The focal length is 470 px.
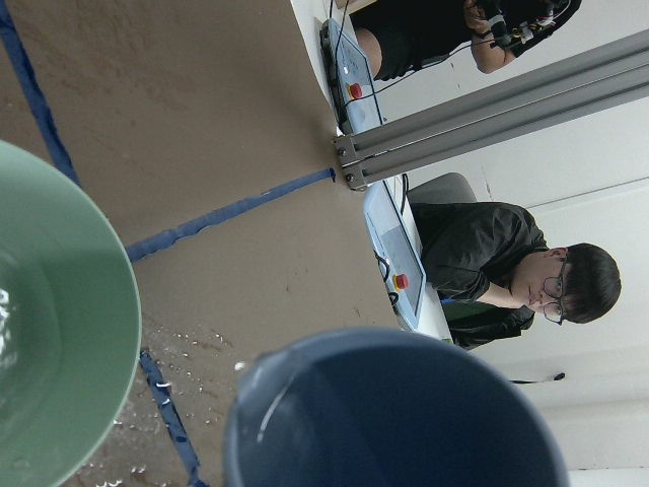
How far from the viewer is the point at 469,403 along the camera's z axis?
166 mm

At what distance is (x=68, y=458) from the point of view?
0.528ft

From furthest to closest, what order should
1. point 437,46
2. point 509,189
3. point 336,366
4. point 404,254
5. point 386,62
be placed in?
point 509,189 > point 437,46 > point 386,62 > point 404,254 > point 336,366

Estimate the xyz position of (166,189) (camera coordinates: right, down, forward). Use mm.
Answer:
(-101, -33, 297)

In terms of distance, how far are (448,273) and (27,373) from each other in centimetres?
108.4

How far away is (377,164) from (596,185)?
2.076 metres

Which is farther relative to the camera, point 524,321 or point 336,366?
point 524,321

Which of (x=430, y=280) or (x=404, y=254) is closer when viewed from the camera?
(x=404, y=254)

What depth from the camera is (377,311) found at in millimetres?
579

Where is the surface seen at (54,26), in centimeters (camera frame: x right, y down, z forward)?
(-14.6, -11.5, 25.0)

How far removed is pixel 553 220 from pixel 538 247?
117.1cm

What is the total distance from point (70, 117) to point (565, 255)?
1236mm

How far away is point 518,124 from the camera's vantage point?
48.9cm

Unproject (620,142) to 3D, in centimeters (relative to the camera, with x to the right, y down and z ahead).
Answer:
(134.5, -45.5, 213.8)

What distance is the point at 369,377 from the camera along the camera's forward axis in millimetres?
173

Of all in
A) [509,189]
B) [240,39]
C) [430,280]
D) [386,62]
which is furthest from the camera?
[509,189]

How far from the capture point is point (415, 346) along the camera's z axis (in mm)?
168

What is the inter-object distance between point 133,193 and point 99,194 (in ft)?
0.077

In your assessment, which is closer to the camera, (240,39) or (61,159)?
(61,159)

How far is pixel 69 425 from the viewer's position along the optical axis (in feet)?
0.570

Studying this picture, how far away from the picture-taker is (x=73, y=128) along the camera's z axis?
0.246 meters

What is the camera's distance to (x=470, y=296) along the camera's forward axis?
121.3cm

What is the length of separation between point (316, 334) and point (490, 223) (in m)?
0.917
